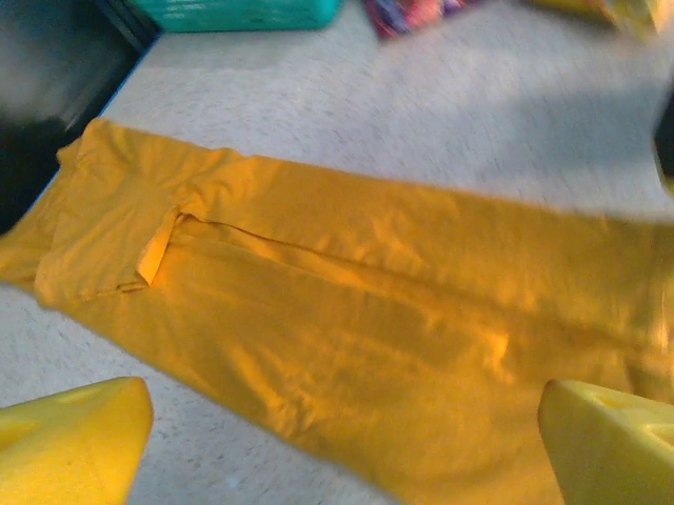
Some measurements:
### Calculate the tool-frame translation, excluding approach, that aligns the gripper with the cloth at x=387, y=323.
To center the cloth at x=387, y=323 on the tool axis, the gripper moves 1.2 inches right and 4.3 inches down.

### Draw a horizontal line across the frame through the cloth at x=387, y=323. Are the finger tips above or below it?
The finger tips appear below the cloth at x=387, y=323 in the frame.

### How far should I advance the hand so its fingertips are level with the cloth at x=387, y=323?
The forward distance from the fingertips along the gripper's axis to the cloth at x=387, y=323 is 6.9 inches.

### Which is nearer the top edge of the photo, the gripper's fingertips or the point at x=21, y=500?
The gripper's fingertips are nearer the top of the photo than the point at x=21, y=500.

